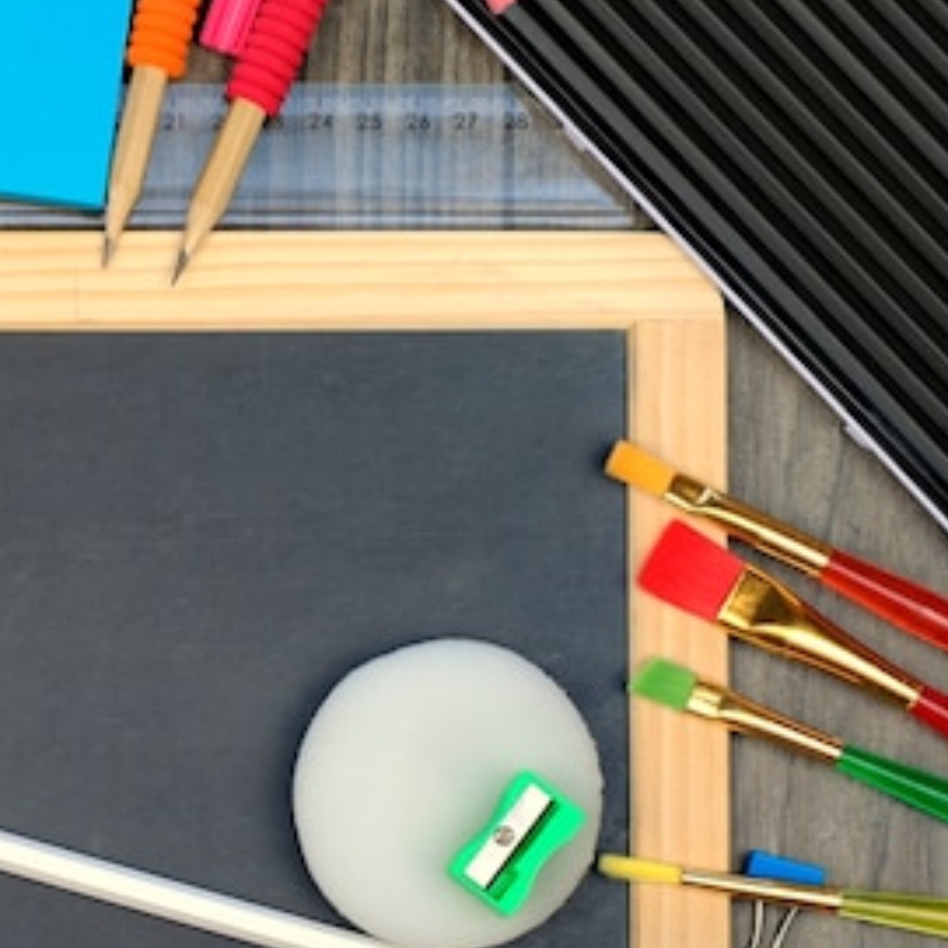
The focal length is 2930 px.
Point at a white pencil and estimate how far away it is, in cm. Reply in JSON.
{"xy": [89, 872], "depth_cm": 59.7}
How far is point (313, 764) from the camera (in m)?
0.597
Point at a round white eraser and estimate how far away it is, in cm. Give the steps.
Location: (439, 788)
Endpoints: (355, 925), (519, 655)
Size in the image = sqrt((519 - 355)**2 + (925 - 655)**2) = 316 px
True size ~ 6.4 cm
Distance from the camera = focal length * true size / size in the image = 2930 * 6.4 / 316 = 59.3 cm
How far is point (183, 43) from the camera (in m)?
0.608
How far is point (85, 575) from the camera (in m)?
0.606
